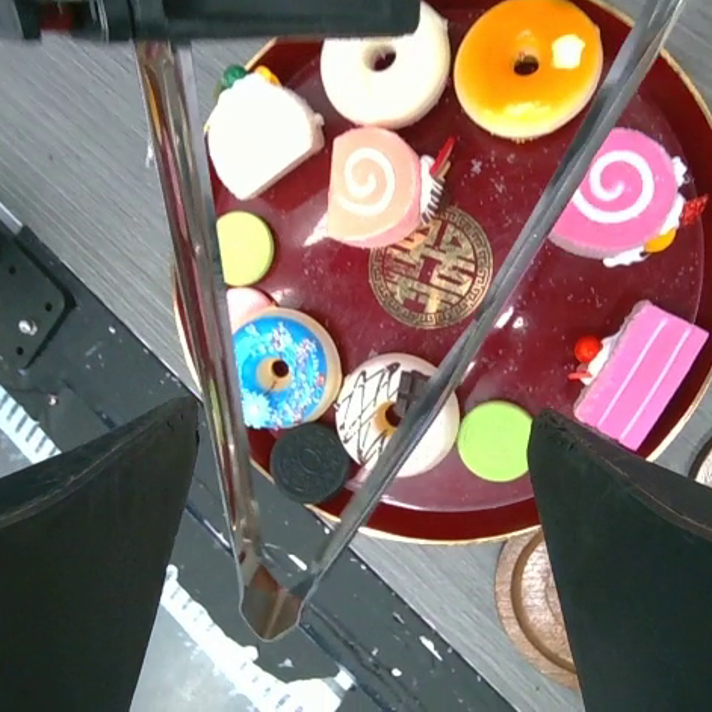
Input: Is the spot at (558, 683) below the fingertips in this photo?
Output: Yes.
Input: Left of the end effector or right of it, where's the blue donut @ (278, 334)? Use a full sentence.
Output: The blue donut @ (278, 334) lies to the gripper's left.
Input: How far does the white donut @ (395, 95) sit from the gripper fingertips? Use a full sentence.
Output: The gap between the jaw tips and the white donut @ (395, 95) is about 21.2cm.
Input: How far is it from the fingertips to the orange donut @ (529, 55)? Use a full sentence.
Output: Right now, the orange donut @ (529, 55) is 22.9cm from the gripper tips.
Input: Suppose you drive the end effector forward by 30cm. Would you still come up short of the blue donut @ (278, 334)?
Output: No.
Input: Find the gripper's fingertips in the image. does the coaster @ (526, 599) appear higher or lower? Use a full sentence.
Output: The coaster @ (526, 599) is lower in the image.
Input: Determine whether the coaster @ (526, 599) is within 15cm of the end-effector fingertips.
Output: No.
